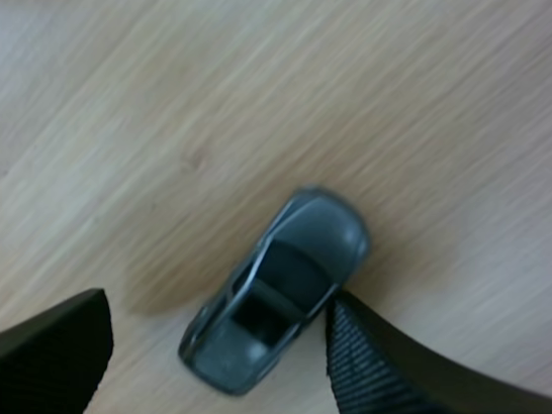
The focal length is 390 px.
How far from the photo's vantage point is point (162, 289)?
13.0 centimetres

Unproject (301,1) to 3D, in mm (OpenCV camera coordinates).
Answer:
(7, -59, 110)

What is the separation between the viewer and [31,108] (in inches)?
4.94

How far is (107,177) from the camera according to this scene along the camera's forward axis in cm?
12.6

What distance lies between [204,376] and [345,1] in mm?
114

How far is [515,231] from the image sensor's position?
113mm

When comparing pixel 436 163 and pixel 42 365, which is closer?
pixel 42 365

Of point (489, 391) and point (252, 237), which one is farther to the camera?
point (252, 237)

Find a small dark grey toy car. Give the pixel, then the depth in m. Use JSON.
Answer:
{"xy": [277, 284], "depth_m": 0.108}

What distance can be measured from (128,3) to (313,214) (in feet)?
0.28

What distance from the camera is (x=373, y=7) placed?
108 mm

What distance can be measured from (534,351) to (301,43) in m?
0.11

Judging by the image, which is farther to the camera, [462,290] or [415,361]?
[462,290]

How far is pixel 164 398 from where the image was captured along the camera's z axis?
137 millimetres

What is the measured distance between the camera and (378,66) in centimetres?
11.1

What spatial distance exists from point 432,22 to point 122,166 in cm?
10.1

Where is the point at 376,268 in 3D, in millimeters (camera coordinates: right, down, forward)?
(30, 18, 120)

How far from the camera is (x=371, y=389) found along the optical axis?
0.08 meters
